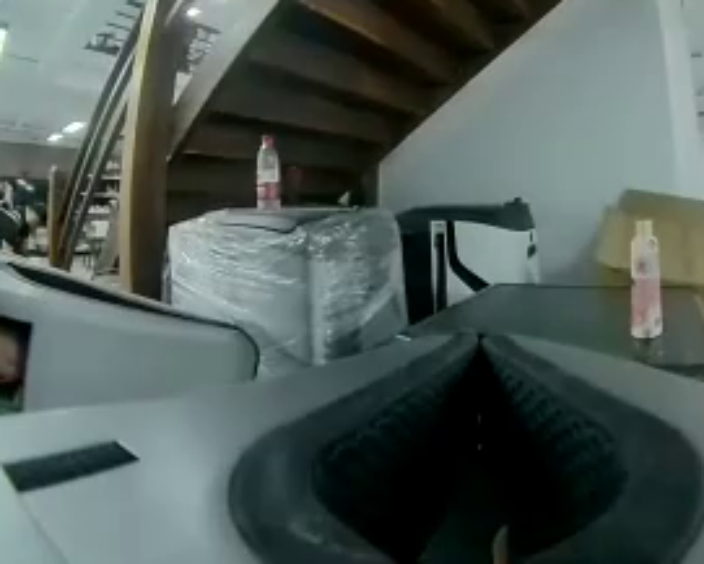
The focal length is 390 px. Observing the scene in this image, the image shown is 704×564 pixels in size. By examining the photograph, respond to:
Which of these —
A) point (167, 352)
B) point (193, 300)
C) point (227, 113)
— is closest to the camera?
point (167, 352)

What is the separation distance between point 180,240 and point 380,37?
3.484ft

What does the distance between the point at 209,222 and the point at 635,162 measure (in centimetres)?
182.9

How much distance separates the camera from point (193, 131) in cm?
150.9

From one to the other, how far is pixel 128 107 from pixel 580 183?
2091mm

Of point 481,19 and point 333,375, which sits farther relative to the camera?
point 481,19

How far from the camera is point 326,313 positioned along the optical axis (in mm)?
1084

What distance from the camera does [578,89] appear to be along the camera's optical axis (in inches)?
61.39

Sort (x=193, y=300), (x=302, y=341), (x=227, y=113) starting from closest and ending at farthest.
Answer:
1. (x=302, y=341)
2. (x=193, y=300)
3. (x=227, y=113)

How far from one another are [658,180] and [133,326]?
2.057 m

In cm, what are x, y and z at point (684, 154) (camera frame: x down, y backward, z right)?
(-54.1, -144.2, 165.9)

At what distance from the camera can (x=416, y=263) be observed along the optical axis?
173.0 cm

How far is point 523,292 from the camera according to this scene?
104.3 cm

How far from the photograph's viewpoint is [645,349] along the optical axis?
21.97 inches

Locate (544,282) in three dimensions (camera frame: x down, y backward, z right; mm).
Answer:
(43, -1917, 975)

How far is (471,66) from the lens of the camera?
1.837m

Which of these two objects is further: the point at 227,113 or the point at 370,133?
the point at 370,133

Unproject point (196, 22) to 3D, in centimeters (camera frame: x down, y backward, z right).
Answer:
(-105.2, -150.5, -75.9)

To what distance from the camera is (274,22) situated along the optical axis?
1.132 meters

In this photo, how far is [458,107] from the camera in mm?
1974

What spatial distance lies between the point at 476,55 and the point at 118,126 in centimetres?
193.6

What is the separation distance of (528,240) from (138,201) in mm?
1624
